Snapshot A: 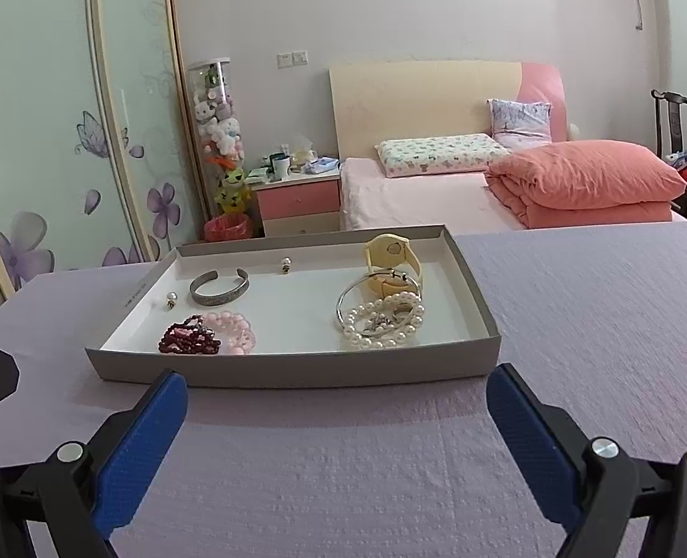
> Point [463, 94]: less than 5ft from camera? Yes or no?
no
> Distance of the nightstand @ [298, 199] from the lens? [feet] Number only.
6.5
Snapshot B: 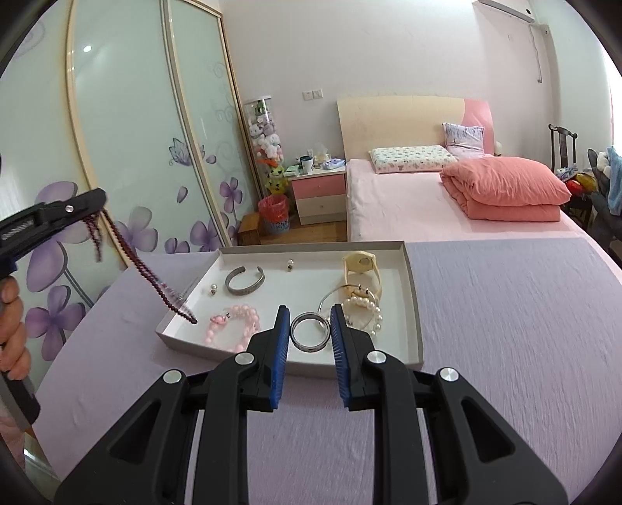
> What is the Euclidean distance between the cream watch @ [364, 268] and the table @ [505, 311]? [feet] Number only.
0.7
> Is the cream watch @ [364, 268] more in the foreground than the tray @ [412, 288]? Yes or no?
no
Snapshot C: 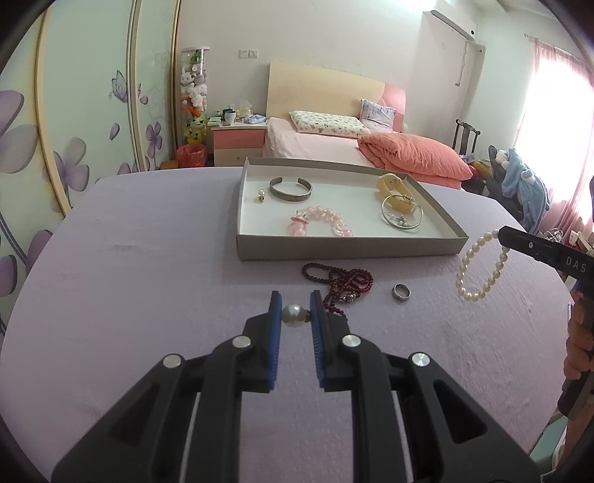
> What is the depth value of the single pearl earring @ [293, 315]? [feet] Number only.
0.4
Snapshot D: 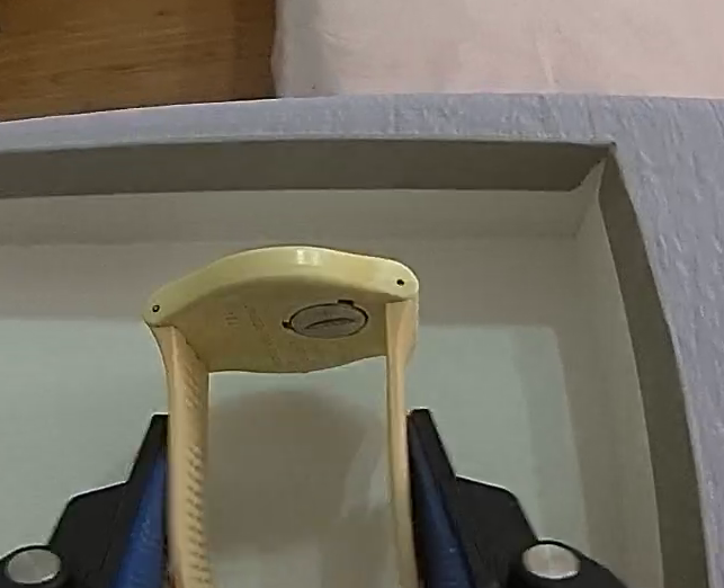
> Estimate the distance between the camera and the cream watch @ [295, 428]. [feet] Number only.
0.5
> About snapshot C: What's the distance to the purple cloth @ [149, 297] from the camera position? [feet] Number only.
0.6
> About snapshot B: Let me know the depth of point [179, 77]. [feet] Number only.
3.4
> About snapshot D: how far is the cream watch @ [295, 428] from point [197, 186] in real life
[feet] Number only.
0.2
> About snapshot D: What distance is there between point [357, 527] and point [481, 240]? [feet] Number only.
0.2
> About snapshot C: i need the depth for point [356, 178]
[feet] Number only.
1.3
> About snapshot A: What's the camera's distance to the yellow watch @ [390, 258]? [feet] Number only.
1.3
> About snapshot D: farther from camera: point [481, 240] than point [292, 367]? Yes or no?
yes
